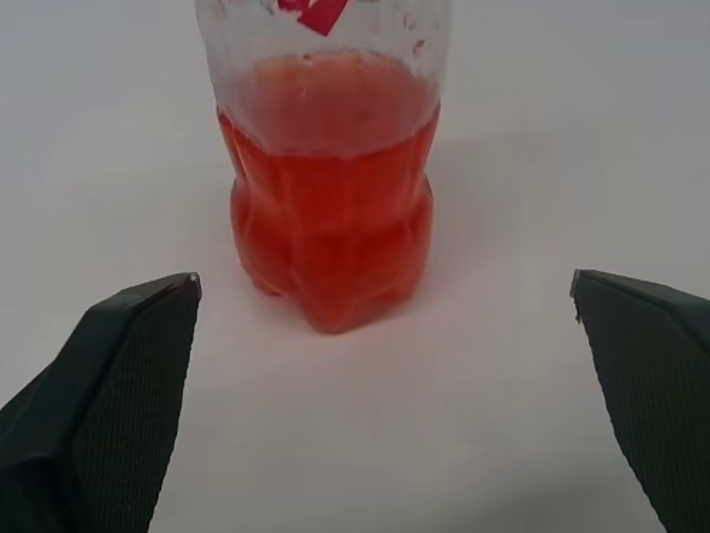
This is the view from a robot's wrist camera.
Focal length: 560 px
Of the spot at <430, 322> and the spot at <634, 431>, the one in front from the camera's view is the spot at <634, 431>.
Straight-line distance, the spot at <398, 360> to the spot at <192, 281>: 83 mm.
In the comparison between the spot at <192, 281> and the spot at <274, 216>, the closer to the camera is the spot at <192, 281>.
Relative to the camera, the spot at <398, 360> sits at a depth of 168 mm.
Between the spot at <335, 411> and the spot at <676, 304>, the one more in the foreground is the spot at <676, 304>.
